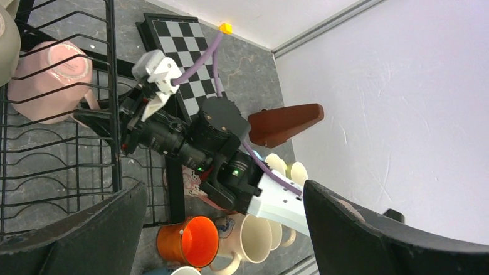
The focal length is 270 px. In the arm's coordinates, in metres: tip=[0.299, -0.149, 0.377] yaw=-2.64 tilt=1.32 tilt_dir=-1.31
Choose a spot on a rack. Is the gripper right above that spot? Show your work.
Rack: at (39, 169)
Going straight down, the gripper lands at: (59, 224)
Error right in the picture ~ -0.040 m
Error up in the picture ~ 0.074 m
Picture right, in the arm's axes = (cos(yaw), sin(yaw)) = (cos(-2.64), sin(-2.64)) = (-0.877, -0.481)
Picture up, in the arm's axes = (-sin(yaw), cos(yaw)) = (0.481, -0.877)
Move = error right * picture right + error up * picture up = -0.040 * (-0.877, -0.481) + 0.074 * (0.481, -0.877) = (0.071, -0.046) m
Target = tip + move = (0.299, -0.149) + (0.071, -0.046) = (0.370, -0.195) m
Distance to move = sqrt(0.071**2 + (-0.046)**2) = 0.085 m
Lined up (within 0.02 m)? 0.085 >= 0.02, so no
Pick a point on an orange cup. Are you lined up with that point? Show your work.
Orange cup: at (189, 238)
Going straight down, the gripper lands at: (59, 224)
Error right in the picture ~ 0.224 m
Error up in the picture ~ -0.016 m
Picture right, in the arm's axes = (cos(yaw), sin(yaw)) = (cos(-2.64), sin(-2.64)) = (-0.877, -0.481)
Picture up, in the arm's axes = (-sin(yaw), cos(yaw)) = (0.481, -0.877)
Move = error right * picture right + error up * picture up = 0.224 * (-0.877, -0.481) + (-0.016) * (0.481, -0.877) = (-0.204, -0.094) m
Target = tip + move = (0.299, -0.149) + (-0.204, -0.094) = (0.095, -0.243) m
Distance to move = sqrt((-0.204)**2 + (-0.094)**2) = 0.225 m
Lined up (within 0.02 m)? 0.225 >= 0.02, so no
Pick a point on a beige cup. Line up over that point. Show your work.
Beige cup: at (237, 249)
Going straight down, the gripper lands at: (59, 224)
Error right in the picture ~ 0.261 m
Error up in the picture ~ -0.035 m
Picture right, in the arm's axes = (cos(yaw), sin(yaw)) = (cos(-2.64), sin(-2.64)) = (-0.877, -0.481)
Picture up, in the arm's axes = (-sin(yaw), cos(yaw)) = (0.481, -0.877)
Move = error right * picture right + error up * picture up = 0.261 * (-0.877, -0.481) + (-0.035) * (0.481, -0.877) = (-0.246, -0.095) m
Target = tip + move = (0.299, -0.149) + (-0.246, -0.095) = (0.053, -0.244) m
Distance to move = sqrt((-0.246)**2 + (-0.095)**2) = 0.264 m
Lined up already (within 0.02 m)? 0.264 >= 0.02, so no
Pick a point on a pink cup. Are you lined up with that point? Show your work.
Pink cup: at (73, 72)
Going straight down, the gripper lands at: (59, 224)
Error right in the picture ~ -0.045 m, ignoring height (the point only appears right of the landing spot because of the viewpoint)
Error up in the picture ~ 0.173 m
Picture right, in the arm's axes = (cos(yaw), sin(yaw)) = (cos(-2.64), sin(-2.64)) = (-0.877, -0.481)
Picture up, in the arm's axes = (-sin(yaw), cos(yaw)) = (0.481, -0.877)
Move = error right * picture right + error up * picture up = -0.045 * (-0.877, -0.481) + 0.173 * (0.481, -0.877) = (0.123, -0.130) m
Target = tip + move = (0.299, -0.149) + (0.123, -0.130) = (0.422, -0.279) m
Distance to move = sqrt(0.123**2 + (-0.130)**2) = 0.179 m
Lined up (within 0.02 m)? 0.179 >= 0.02, so no
